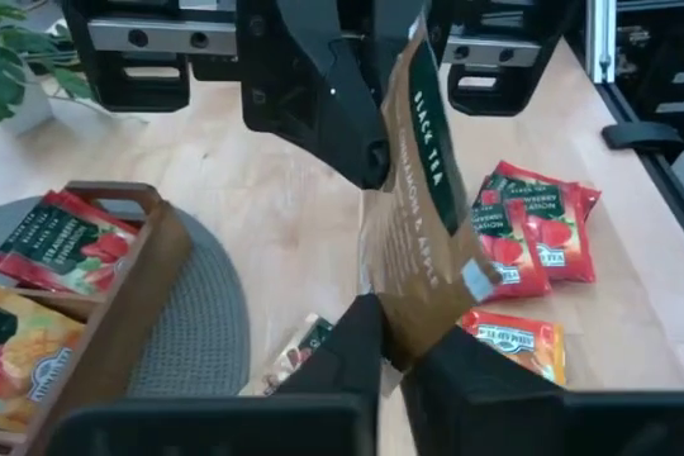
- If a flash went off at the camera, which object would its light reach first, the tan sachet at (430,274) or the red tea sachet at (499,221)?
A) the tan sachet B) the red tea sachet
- A
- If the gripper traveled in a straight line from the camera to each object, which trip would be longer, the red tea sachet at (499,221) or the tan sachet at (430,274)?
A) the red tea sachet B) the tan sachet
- A
